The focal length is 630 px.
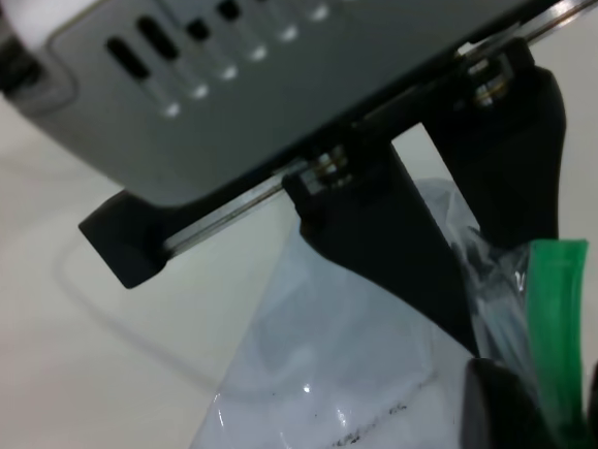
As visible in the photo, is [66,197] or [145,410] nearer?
[145,410]

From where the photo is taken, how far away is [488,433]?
96mm

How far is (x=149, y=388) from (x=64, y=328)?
0.193 ft

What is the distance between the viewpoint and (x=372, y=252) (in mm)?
136

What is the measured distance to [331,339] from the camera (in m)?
0.31

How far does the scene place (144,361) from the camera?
319 mm

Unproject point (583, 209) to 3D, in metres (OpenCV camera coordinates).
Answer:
(0.143, -0.008, 0.319)

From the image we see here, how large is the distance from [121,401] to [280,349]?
83 millimetres

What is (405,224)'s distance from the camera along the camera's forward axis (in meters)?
0.13

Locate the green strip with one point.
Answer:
(554, 330)

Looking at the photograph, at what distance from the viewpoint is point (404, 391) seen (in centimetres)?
29.6

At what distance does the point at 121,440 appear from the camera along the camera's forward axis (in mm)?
306

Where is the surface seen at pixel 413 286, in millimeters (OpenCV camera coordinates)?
(26, 14, 142)

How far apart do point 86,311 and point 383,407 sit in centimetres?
16.2

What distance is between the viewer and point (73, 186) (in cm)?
36.5

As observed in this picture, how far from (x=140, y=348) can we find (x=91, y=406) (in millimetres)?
36
